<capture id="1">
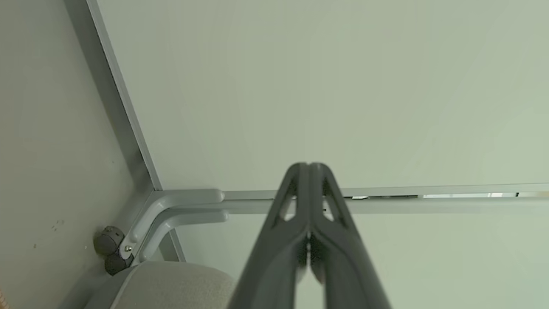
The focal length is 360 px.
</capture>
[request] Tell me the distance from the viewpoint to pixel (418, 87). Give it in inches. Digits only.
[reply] 28.3
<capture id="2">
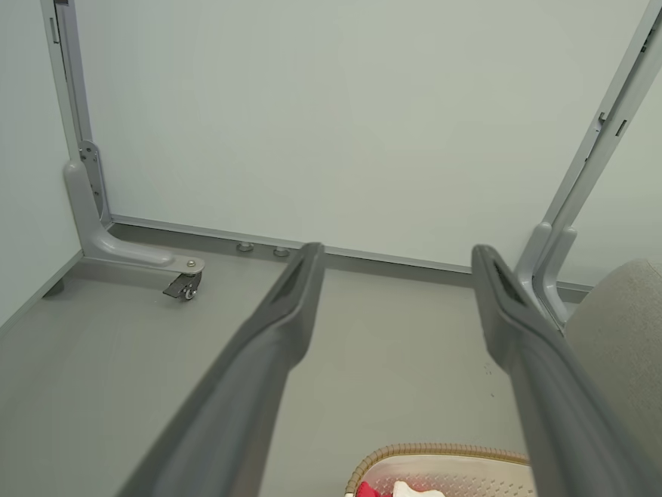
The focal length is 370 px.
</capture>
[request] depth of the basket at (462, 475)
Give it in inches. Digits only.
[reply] 17.8
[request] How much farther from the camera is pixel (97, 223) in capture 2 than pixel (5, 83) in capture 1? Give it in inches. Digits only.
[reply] 4.9
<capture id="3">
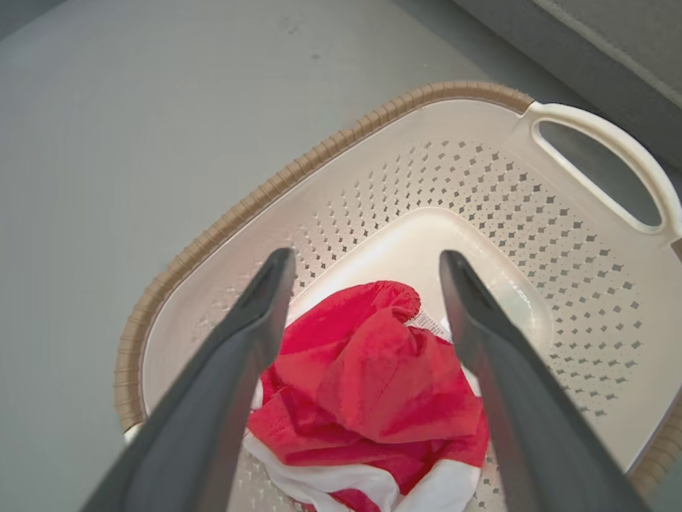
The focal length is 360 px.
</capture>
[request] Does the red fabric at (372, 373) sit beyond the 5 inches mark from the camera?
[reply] Yes.
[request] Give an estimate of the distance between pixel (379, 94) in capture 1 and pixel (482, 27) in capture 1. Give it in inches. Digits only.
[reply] 8.8
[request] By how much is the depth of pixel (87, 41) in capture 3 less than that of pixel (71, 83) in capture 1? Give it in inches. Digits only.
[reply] 11.3
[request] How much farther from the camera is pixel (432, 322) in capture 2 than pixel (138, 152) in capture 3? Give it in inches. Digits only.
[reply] 16.0
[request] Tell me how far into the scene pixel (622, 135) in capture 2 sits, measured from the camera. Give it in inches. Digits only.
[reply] 26.2
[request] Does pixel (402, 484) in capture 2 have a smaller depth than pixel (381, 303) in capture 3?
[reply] No.
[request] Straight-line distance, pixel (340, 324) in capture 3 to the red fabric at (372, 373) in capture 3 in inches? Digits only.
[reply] 2.6
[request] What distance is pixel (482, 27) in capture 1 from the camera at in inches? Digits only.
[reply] 25.1
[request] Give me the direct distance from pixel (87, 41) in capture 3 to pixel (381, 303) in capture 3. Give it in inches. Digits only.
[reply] 19.8
